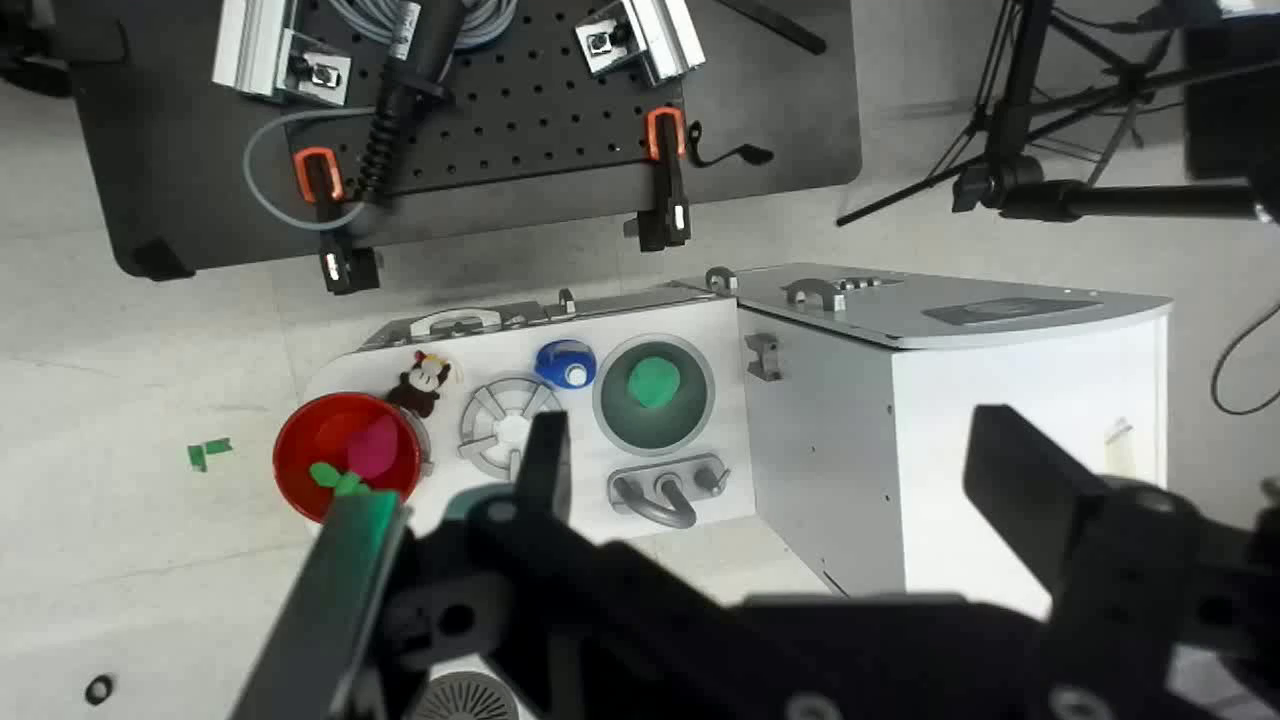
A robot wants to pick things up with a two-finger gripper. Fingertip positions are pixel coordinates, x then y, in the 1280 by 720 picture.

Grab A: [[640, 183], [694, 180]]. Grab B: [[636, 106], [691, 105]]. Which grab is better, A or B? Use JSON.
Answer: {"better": "A", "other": "slips"}

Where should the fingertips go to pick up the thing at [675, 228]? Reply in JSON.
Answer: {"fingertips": [[646, 178], [689, 177]]}

